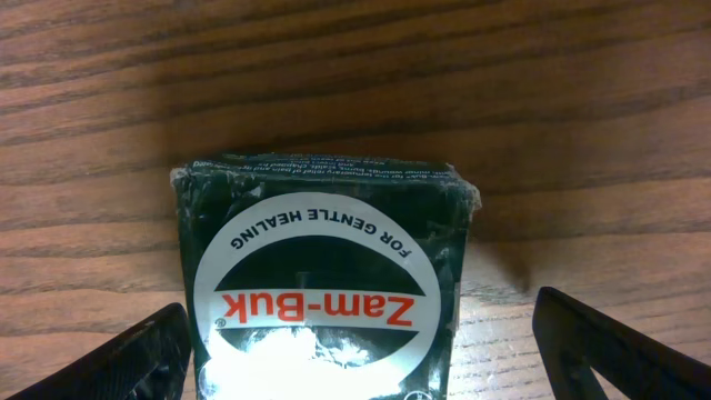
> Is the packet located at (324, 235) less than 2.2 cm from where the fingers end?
no
